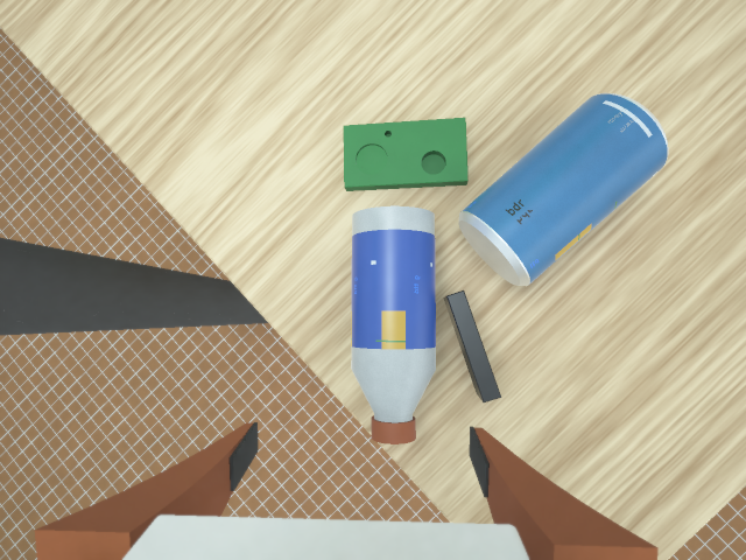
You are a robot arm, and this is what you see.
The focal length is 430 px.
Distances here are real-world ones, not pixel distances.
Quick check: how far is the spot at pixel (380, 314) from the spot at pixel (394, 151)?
5.2 inches
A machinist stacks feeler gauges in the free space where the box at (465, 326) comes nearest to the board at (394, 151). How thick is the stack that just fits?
3.2 inches
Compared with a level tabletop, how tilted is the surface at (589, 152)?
9°
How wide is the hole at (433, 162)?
0.7 inches
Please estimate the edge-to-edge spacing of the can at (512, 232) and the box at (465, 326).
1.1 inches
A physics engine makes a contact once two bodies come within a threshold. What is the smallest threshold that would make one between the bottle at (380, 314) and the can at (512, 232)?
0.6 inches
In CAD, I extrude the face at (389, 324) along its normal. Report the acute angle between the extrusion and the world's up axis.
1°
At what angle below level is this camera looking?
82°
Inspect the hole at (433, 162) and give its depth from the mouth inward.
0.3 inches
